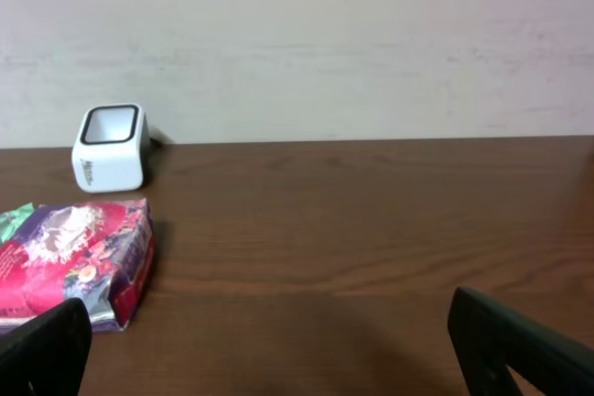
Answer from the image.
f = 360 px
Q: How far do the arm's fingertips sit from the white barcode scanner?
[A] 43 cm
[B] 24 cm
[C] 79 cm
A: [A] 43 cm
